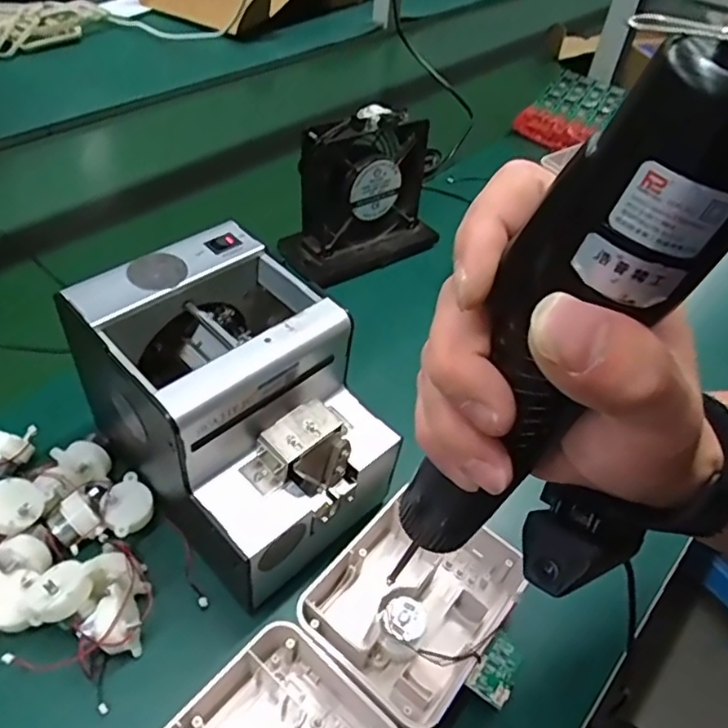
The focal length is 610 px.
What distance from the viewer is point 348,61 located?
1.181 m

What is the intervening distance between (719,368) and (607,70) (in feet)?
1.780

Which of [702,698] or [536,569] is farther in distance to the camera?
[702,698]

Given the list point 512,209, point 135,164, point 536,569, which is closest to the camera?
point 512,209

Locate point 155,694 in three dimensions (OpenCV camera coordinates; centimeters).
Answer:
(-12.0, 19.0, 34.9)

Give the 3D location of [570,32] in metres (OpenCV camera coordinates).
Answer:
(0.378, -0.609, 1.115)

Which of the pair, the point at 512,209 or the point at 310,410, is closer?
the point at 512,209

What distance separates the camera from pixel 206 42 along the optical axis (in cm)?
99.2

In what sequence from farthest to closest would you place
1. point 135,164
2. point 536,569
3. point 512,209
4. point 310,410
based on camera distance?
point 135,164, point 310,410, point 536,569, point 512,209

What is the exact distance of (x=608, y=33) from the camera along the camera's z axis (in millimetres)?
941

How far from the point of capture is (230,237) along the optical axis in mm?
399

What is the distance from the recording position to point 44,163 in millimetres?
1147

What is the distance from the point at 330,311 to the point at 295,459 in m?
0.090

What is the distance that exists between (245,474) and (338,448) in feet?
0.187

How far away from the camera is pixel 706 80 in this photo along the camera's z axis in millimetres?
114

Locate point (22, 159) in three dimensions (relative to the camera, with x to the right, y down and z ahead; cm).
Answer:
(-63.0, -37.7, 111.9)

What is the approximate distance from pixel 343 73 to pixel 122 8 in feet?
1.365

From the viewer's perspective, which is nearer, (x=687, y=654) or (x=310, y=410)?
(x=310, y=410)

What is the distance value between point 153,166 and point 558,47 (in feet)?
2.718

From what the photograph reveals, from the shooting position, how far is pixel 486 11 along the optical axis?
45.72 inches

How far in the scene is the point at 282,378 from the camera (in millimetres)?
346

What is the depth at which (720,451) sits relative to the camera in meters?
0.225

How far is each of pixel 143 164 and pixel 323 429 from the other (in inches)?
43.41
